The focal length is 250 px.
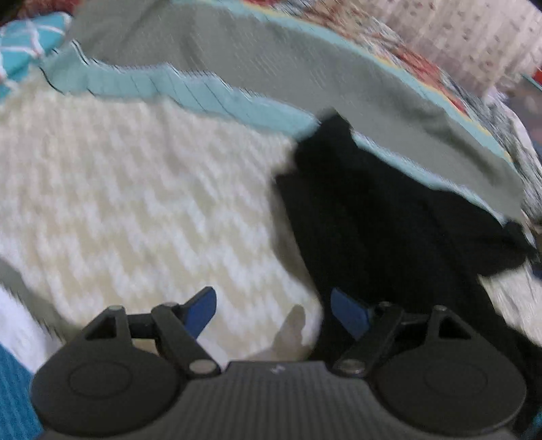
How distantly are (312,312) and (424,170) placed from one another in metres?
0.36

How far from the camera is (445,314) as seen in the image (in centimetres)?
8.0

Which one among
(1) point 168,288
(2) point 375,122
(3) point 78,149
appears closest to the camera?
(1) point 168,288

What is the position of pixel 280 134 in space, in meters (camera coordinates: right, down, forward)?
(0.004, -0.114, 0.282)

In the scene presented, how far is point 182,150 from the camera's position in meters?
0.22

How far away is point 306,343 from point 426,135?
0.51 m

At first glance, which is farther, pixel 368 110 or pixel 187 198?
pixel 368 110

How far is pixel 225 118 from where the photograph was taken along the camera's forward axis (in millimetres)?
267

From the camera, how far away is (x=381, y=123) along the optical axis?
0.41 meters

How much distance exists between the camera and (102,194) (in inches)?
6.56

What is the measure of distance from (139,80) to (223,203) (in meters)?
0.25

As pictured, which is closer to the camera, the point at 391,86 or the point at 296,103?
the point at 296,103

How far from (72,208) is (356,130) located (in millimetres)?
385

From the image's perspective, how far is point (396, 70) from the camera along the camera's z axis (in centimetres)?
42.1

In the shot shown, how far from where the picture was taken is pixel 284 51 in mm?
375

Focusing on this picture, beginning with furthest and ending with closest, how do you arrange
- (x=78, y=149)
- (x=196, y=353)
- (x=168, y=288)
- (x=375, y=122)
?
1. (x=375, y=122)
2. (x=78, y=149)
3. (x=168, y=288)
4. (x=196, y=353)

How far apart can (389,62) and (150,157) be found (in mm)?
535

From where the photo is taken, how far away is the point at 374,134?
377mm

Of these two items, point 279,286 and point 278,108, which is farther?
point 278,108

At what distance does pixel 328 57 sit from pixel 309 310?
1.477 feet

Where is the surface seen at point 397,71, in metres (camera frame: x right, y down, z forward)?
(0.262, -0.347, 0.419)

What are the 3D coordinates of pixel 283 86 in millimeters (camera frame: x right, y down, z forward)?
(11, -230, 351)

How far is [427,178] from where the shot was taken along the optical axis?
0.37 metres
